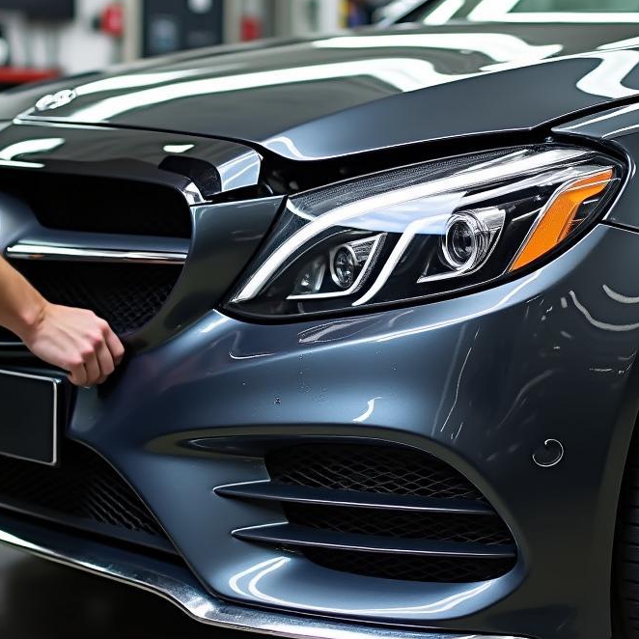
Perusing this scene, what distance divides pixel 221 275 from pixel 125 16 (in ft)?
24.3

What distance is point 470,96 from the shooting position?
59.4 inches

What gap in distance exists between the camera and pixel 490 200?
4.58 ft

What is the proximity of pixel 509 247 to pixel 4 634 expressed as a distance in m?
1.02

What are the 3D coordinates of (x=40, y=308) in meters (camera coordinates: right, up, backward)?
(-0.31, 0.01, -1.44)

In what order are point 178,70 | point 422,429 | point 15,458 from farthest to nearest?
point 178,70, point 15,458, point 422,429

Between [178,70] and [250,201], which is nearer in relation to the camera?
[250,201]

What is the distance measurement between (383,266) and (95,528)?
50 centimetres

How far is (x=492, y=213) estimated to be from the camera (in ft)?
4.56

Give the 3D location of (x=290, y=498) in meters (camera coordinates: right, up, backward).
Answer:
(-0.03, -0.19, -1.42)

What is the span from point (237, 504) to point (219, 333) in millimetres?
187

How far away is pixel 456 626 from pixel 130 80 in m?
0.94

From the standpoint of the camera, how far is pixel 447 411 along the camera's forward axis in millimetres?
1333

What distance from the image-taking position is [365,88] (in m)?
1.59

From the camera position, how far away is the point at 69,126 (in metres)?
1.70

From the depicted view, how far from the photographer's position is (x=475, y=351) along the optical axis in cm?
133

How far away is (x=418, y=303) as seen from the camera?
1368 mm

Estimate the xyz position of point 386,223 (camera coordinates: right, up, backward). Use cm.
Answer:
(7, 10, -140)

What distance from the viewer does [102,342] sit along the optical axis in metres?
1.45

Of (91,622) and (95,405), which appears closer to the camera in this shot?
(95,405)

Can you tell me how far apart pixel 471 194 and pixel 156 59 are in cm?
96

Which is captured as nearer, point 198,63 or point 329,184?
point 329,184

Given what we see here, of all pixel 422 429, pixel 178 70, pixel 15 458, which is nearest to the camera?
pixel 422 429
